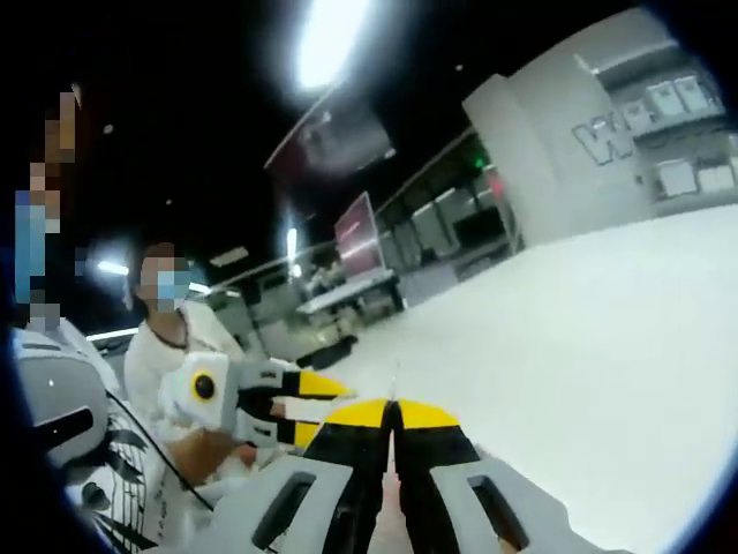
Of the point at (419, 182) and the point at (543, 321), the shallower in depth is the point at (543, 321).
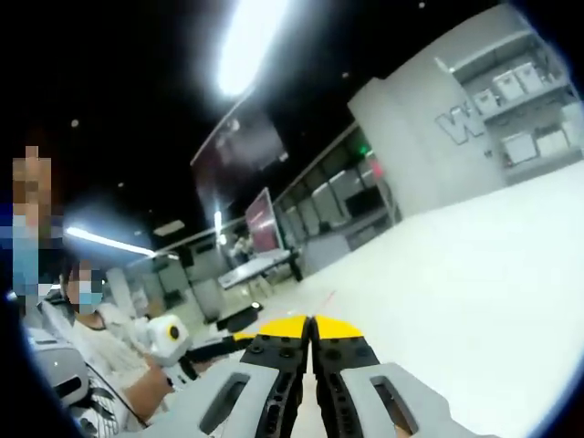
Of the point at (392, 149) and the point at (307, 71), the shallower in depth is the point at (307, 71).
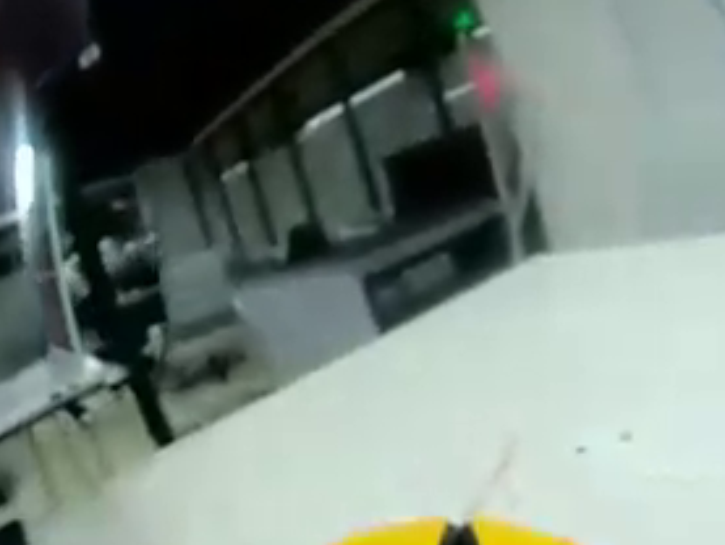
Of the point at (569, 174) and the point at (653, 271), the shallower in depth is the point at (653, 271).
